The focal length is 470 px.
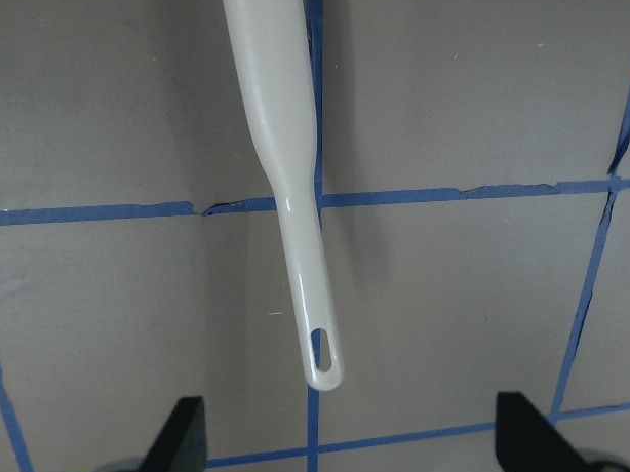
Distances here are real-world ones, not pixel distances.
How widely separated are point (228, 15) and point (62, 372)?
0.940ft

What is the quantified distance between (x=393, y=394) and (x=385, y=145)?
0.736 ft

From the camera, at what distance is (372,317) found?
1.254 ft

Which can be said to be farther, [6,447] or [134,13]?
[6,447]

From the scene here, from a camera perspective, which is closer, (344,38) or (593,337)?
(344,38)

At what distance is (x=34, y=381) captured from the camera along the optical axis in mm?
357

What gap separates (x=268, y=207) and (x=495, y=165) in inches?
6.59

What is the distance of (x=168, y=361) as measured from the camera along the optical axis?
0.369 metres

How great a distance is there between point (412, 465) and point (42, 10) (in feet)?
1.545

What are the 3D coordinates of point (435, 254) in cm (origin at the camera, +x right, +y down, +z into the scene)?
(9.3, 1.5, 36.8)

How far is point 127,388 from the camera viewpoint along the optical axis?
0.372m

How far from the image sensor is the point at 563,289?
0.402 m

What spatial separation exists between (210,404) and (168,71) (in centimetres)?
26.2

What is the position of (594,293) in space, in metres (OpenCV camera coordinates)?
(0.242, 0.050, 0.409)

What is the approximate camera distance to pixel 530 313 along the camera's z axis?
40.6 centimetres

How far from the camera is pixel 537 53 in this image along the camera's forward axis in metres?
0.315

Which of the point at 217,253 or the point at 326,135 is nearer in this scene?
the point at 326,135

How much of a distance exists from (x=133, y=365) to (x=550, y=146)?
0.353 meters

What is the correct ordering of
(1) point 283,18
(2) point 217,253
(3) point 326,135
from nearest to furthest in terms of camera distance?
(1) point 283,18
(3) point 326,135
(2) point 217,253

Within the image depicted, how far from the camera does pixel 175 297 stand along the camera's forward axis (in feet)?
1.139

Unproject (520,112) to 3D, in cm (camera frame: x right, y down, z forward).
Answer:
(14.4, -8.7, 33.1)

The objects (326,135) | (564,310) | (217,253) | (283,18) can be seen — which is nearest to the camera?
(283,18)

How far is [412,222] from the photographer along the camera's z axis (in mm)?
352
